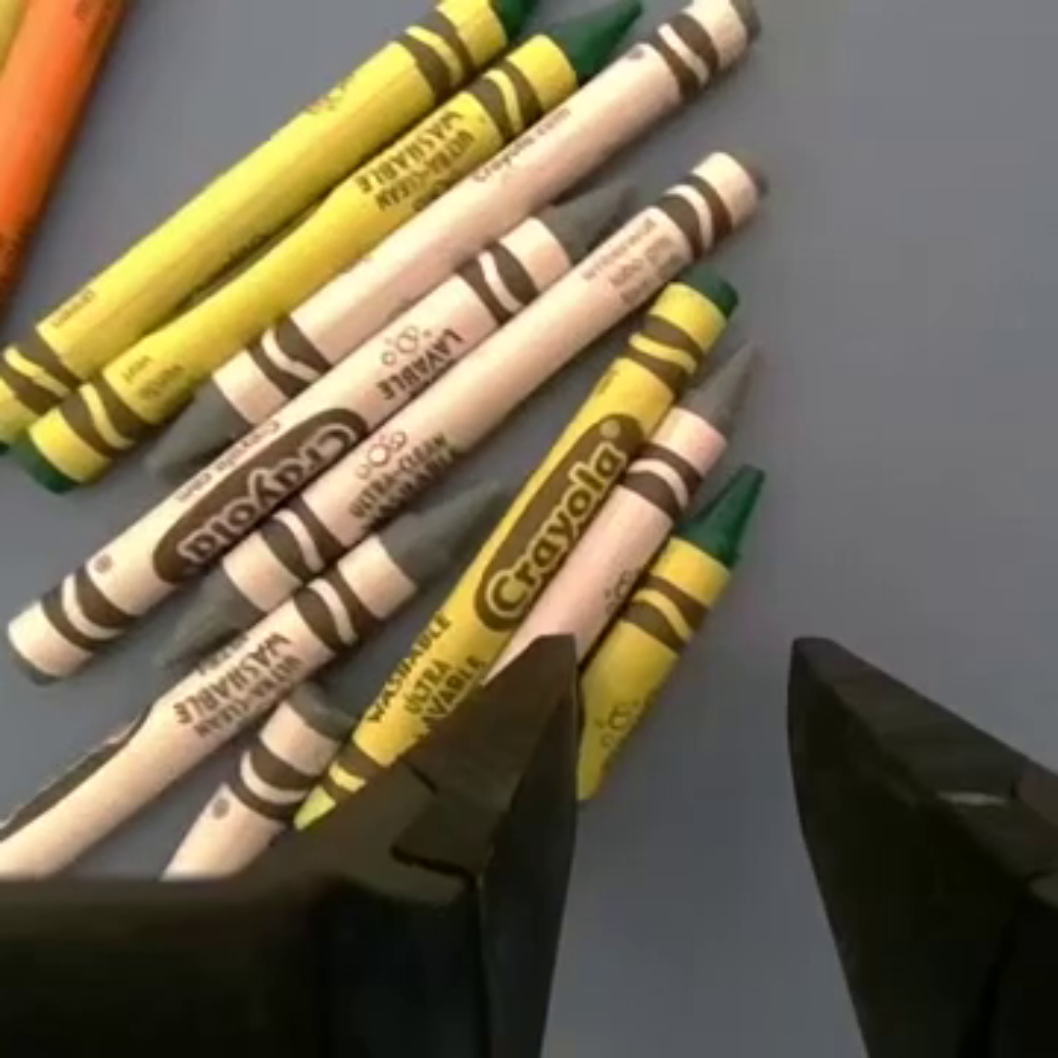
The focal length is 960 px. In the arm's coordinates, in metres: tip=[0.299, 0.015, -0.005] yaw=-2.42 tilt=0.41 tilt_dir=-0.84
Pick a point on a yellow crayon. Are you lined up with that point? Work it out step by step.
Yellow crayon: at (454, 656)
Going straight down, the gripper lands at: (688, 680)
Offset right in the image ≈ -0.028 m
Offset up in the image ≈ 0.003 m
Image right, in the arm's axes = (cos(yaw), sin(yaw)) = (cos(-2.42), sin(-2.42)) = (-0.751, -0.661)
Image up, in the arm's axes = (-sin(yaw), cos(yaw)) = (0.661, -0.751)
Move = offset right × image right + offset up × image up = -0.028 × (-0.751, -0.661) + 0.003 × (0.661, -0.751) = (0.023, 0.016) m
Target = tip + move = (0.299, 0.015) + (0.023, 0.016) = (0.322, 0.031) m
Distance to move = √(0.023² + 0.016²) = 0.028 m
Lined up (within 0.02 m)? 0.028 ≥ 0.02, so no
